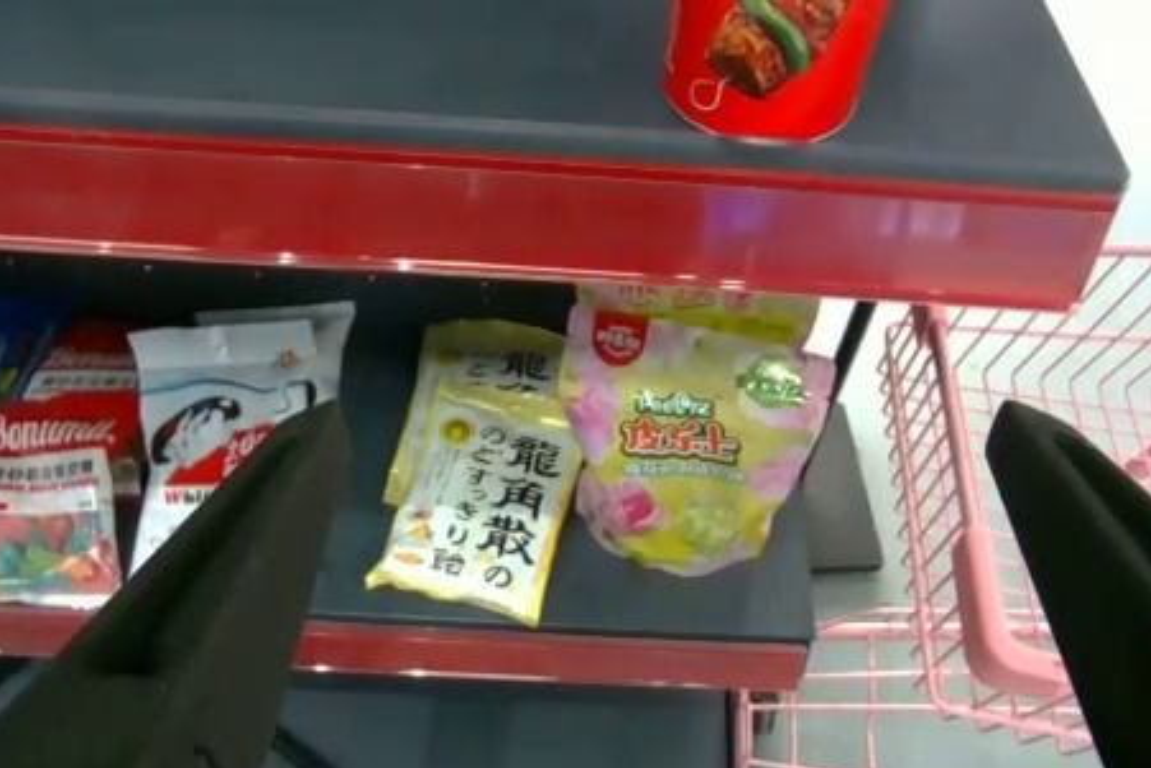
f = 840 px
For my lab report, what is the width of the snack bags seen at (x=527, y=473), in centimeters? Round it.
Roughly 12 centimeters
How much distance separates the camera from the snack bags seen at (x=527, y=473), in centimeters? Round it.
Roughly 65 centimeters
